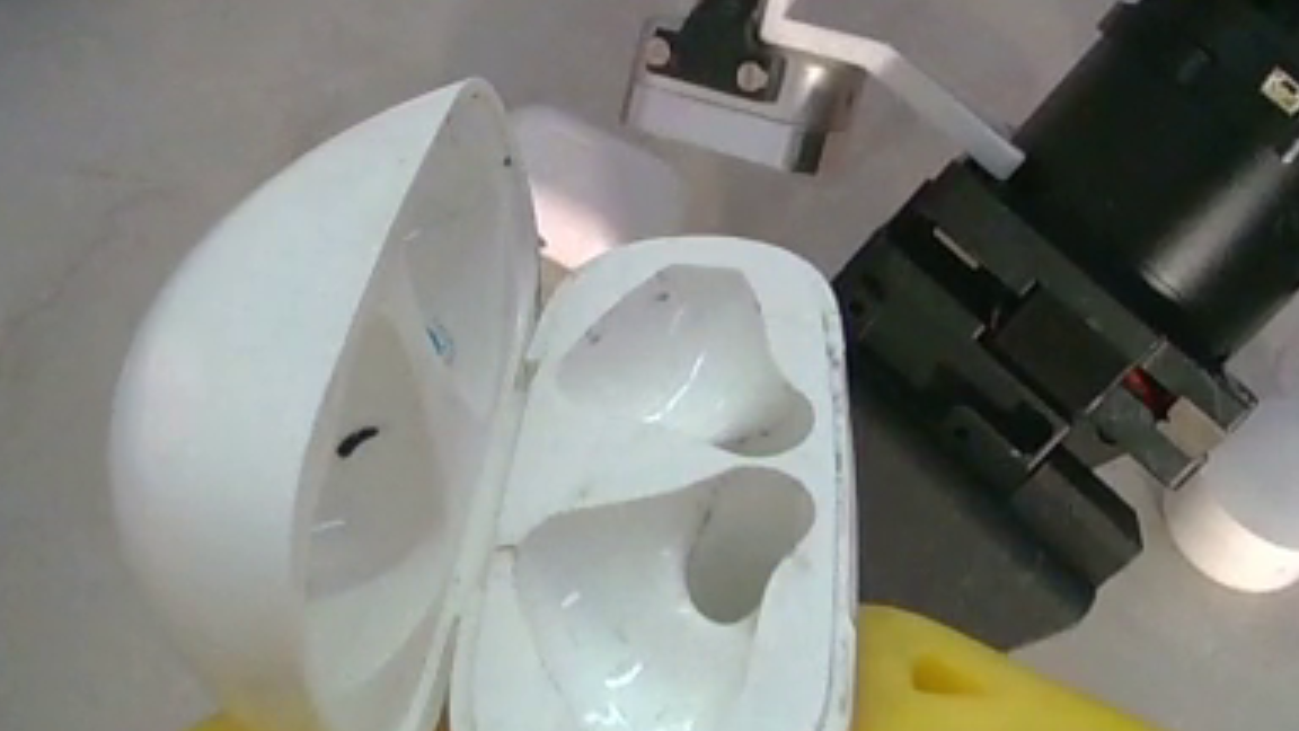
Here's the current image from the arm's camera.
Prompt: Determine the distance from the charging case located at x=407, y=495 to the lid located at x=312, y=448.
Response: approx. 1.1 cm

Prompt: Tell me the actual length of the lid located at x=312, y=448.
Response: approx. 3.3 cm

